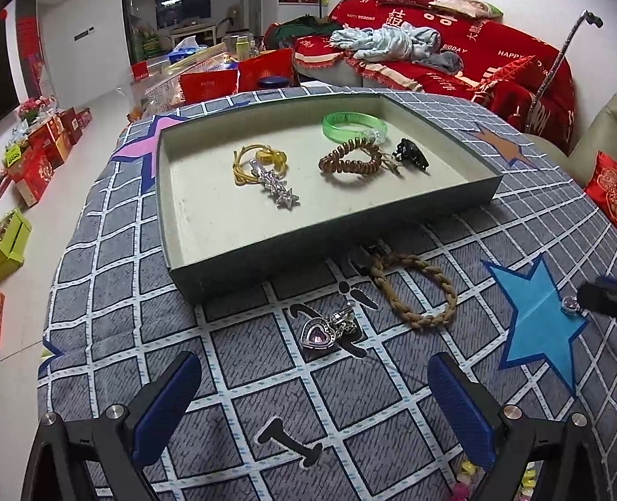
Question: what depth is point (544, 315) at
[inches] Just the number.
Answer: 5.9

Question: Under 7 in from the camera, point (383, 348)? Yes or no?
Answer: Yes.

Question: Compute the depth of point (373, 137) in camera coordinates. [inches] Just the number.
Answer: 10.7

